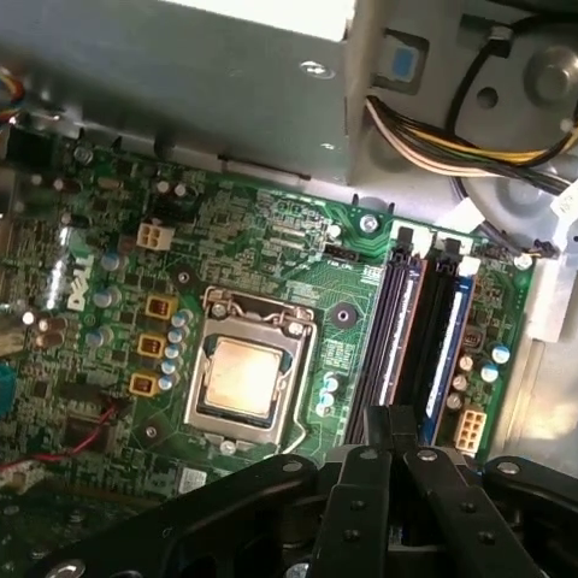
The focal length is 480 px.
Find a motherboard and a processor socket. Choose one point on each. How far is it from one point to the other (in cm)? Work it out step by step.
Motherboard: pixel (218, 319), depth: about 21.6 cm
Processor socket: pixel (255, 352), depth: about 21.5 cm
Offset across the image: about 2.3 cm
Depth offset = 21.6 - 21.5 = 0.1 cm
Distance = sqrt(offset across the image^2 + depth offset^2) = sqrt(2.3^2 + 0.1^2) = 2.3 cm
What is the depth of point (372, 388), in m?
0.215
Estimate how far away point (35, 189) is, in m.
0.204
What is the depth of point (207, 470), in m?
0.225
